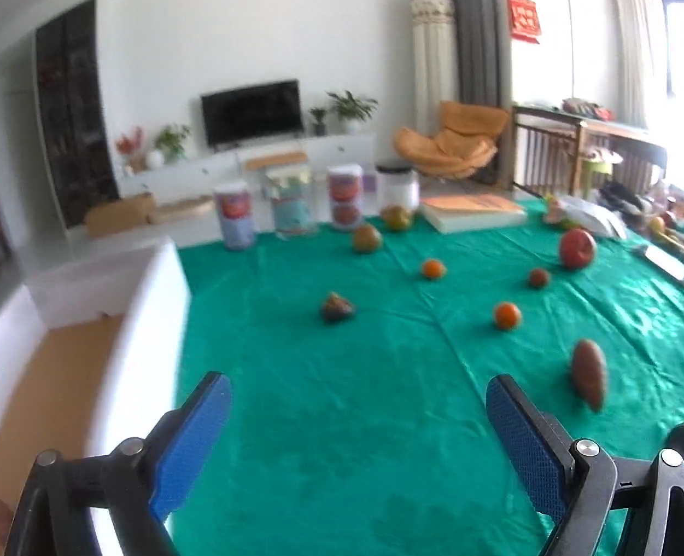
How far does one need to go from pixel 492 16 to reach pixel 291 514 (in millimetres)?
3036

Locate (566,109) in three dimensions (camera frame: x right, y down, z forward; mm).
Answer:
(1683, -1296, 1908)

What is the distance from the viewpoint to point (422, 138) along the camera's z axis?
7.158 ft

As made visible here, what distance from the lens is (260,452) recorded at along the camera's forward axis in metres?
0.263

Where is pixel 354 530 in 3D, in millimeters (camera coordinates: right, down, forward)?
(7, 185, 198)

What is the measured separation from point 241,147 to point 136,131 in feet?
3.468

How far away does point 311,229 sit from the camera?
0.637 m

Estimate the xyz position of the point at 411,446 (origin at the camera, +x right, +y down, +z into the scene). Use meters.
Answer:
(0.058, 0.144, 0.259)

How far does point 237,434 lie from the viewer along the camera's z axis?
0.280 metres

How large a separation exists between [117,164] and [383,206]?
9.637 feet

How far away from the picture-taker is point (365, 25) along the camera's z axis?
7.926 feet

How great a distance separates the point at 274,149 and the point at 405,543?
9.383ft

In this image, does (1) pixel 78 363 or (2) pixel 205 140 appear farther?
(2) pixel 205 140

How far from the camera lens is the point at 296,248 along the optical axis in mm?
604

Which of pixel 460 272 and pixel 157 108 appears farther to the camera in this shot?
pixel 157 108

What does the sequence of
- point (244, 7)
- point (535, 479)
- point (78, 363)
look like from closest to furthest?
point (535, 479) → point (78, 363) → point (244, 7)

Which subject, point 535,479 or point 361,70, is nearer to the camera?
point 535,479

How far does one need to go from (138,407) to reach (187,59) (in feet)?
10.210

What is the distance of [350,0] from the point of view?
7.466 ft

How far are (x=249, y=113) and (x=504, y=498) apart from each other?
305.4 cm

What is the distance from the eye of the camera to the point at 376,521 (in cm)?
20.2

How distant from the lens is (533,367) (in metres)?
0.313

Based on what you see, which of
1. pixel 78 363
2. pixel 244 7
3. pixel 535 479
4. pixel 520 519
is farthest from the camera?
pixel 244 7
